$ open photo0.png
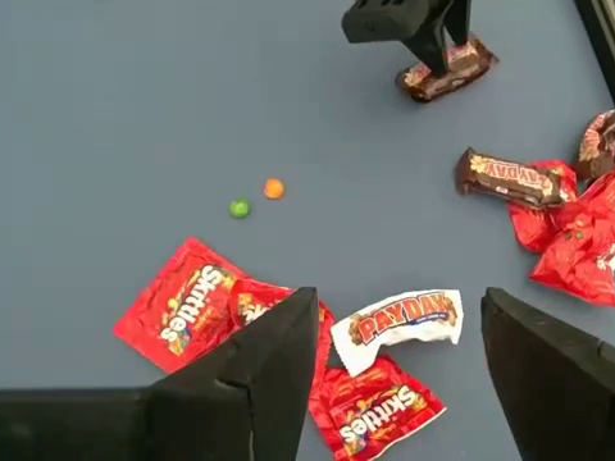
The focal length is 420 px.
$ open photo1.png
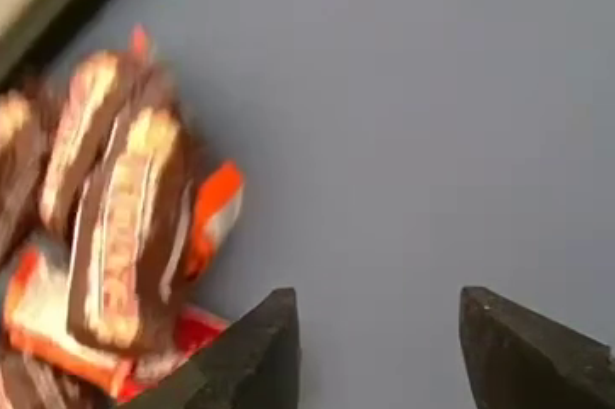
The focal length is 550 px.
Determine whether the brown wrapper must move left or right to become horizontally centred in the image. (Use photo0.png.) Left.
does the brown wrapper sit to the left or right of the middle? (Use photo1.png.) Left.
